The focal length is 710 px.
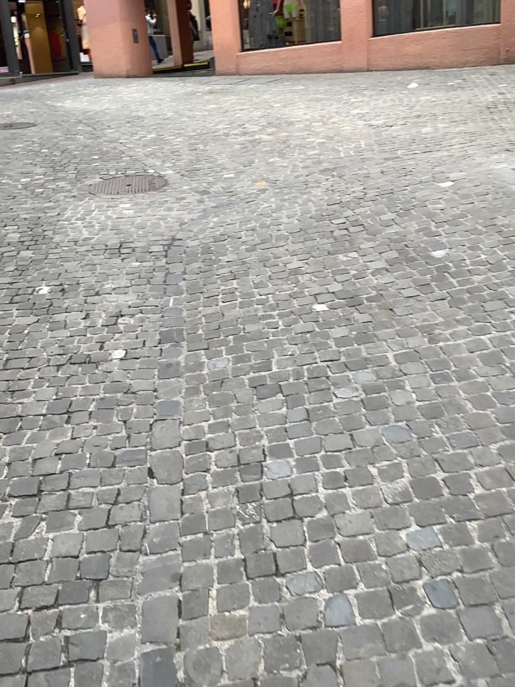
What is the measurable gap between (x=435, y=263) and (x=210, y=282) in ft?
4.13

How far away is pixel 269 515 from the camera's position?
225cm

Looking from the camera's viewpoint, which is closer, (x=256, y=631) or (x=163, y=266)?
(x=256, y=631)

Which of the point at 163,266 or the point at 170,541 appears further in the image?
the point at 163,266

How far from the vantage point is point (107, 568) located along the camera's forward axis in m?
2.13

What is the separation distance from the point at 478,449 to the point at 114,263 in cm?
279

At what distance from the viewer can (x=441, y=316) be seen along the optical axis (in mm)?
3241

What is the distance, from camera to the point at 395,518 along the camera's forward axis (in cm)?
216

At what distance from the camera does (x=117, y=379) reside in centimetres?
315

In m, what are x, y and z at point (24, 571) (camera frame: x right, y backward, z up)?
(-0.69, -2.14, -0.68)

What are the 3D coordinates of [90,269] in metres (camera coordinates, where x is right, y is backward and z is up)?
(-1.04, -4.40, 0.46)

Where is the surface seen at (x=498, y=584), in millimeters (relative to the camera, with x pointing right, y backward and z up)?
(632, -1896, -632)

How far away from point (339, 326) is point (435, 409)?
0.81 m

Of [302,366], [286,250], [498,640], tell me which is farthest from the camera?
[286,250]

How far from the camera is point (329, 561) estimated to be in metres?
2.05

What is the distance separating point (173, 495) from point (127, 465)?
267 millimetres

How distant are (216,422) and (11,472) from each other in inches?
30.3

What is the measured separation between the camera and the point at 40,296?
4.05m

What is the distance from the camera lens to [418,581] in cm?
194

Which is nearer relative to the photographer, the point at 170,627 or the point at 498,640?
the point at 498,640

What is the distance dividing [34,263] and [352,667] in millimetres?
3530

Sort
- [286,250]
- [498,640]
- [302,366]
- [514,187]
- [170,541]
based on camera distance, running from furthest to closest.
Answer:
1. [514,187]
2. [286,250]
3. [302,366]
4. [170,541]
5. [498,640]

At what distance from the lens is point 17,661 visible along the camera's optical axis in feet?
6.09
